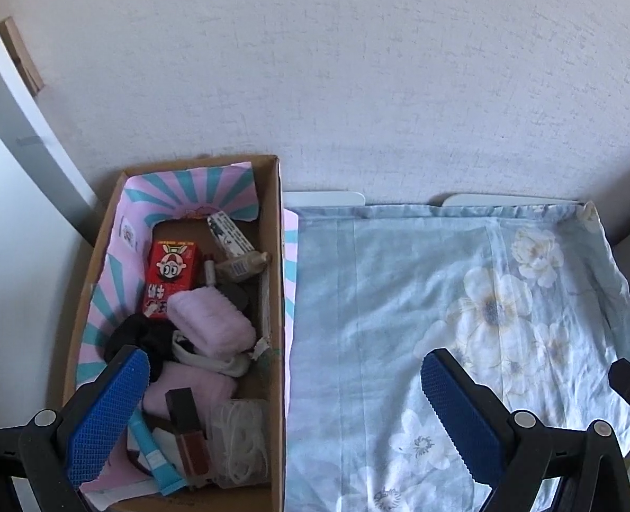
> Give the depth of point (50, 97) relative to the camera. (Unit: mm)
188
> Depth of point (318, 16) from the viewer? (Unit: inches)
7.3
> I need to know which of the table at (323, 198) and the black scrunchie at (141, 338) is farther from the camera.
table
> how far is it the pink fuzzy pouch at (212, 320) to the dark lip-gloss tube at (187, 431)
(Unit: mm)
101
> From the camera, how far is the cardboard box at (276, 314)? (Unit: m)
0.236
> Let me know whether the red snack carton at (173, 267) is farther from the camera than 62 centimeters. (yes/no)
no
